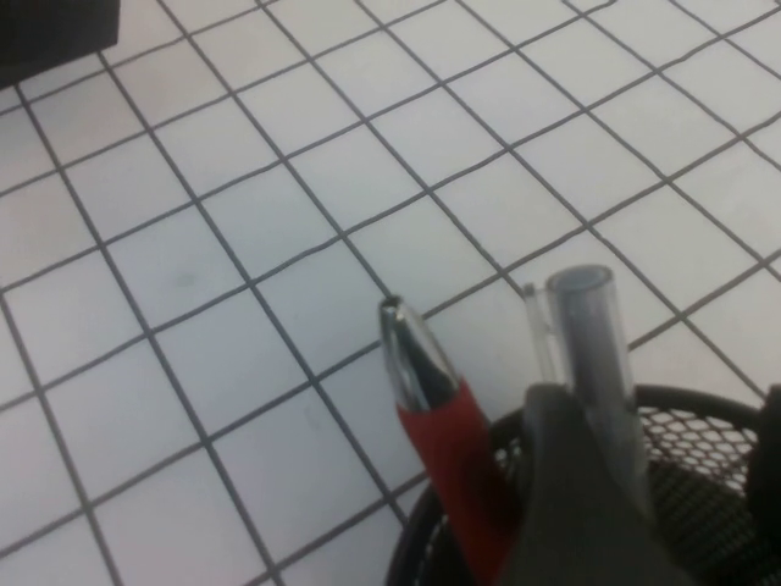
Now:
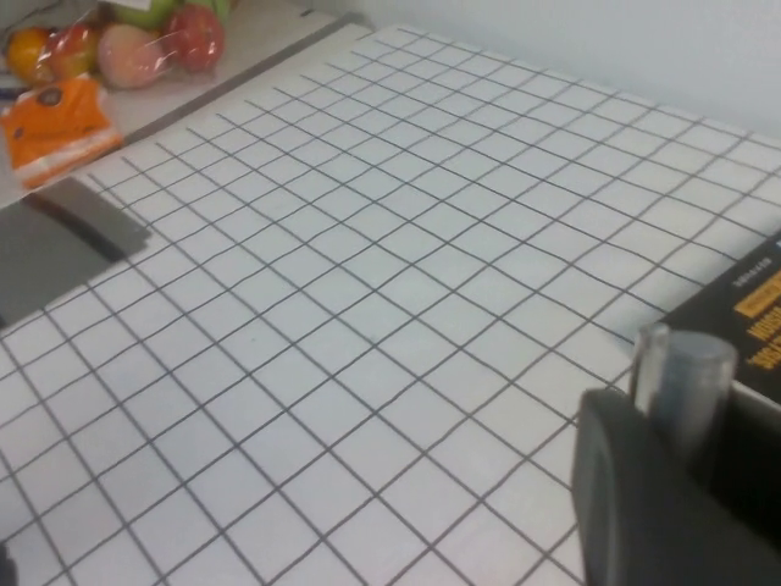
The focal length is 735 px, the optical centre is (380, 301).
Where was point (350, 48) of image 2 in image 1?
out of view
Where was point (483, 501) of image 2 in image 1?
[741, 139]
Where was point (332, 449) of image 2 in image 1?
[518, 51]
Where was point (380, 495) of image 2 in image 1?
[587, 112]
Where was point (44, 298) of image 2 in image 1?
out of view
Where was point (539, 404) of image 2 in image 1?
out of view
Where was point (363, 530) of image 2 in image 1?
[561, 150]
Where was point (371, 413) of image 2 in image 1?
[575, 15]
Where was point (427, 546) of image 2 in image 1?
[656, 180]
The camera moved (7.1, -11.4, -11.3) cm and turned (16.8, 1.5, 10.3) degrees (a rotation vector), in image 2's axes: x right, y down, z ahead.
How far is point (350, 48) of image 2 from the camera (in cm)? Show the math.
Match in image 1: out of view, so can't triangulate
Depth by eye ≈ 94.9 cm
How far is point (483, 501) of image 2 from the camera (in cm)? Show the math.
Match in image 1: (741, 139)
Lens distortion: small
Without the rotation = (741, 139) rotated by (-16.8, -1.5, -10.3) degrees = (692, 299)
Disparity in x = 692 - 483 = 209 px
Pixels from centre = 692 - 380 = 312 px
Depth = (focal length × move right - pixels from centre × move ahead) / disparity = (735 × 7.1 - 312 × (-11.3)) / 209 = (5218.5 - (-3525.6)) / 209 = 8744.1 / 209 = 41.8 cm
